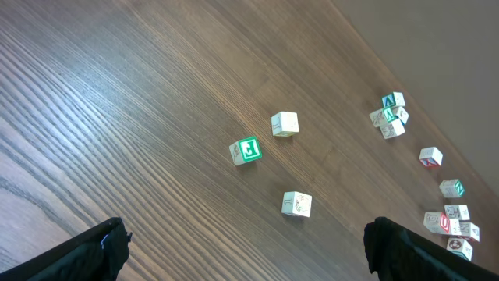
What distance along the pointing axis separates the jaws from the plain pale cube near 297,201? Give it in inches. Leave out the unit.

8

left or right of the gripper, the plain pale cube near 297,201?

right

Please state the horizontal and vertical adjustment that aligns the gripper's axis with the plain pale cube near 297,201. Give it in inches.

3 right, then 6 down

